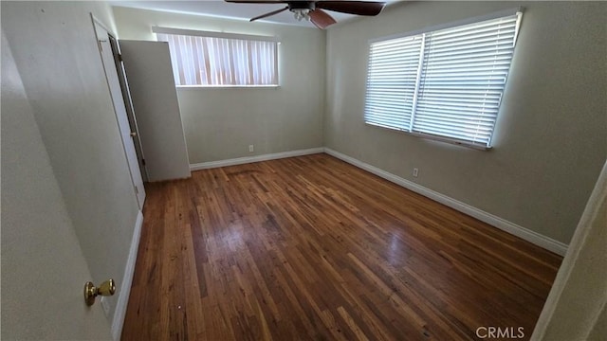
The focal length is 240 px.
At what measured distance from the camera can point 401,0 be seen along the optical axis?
2.95m

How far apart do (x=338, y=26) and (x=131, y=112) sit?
353 cm

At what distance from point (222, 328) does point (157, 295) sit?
0.59 metres

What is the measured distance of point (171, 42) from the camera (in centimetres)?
350

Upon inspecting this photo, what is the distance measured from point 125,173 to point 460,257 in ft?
10.2

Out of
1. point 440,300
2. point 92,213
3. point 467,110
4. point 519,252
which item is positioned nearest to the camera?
point 92,213

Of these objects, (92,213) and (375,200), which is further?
(375,200)

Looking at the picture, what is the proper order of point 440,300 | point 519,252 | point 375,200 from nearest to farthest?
point 440,300 < point 519,252 < point 375,200

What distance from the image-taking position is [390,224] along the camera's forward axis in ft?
8.35

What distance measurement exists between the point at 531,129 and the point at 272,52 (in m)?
3.71

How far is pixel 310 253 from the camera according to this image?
2.13 metres

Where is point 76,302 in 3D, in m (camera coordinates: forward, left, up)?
(0.57, 0.53, -0.31)

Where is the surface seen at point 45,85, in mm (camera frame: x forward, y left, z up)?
(1093, 1166, 384)

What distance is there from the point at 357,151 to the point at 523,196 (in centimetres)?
241

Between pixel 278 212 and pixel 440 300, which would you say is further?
pixel 278 212

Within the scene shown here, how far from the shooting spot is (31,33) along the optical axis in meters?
1.07

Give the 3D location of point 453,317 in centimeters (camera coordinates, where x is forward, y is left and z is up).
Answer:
(154, -96, -94)

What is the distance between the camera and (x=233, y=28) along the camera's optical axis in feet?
12.5

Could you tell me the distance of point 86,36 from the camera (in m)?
1.81

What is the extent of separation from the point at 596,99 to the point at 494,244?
4.43 feet

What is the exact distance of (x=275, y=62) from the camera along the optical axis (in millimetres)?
4305

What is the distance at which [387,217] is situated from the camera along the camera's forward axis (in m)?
2.69

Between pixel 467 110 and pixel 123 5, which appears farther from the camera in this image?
pixel 123 5
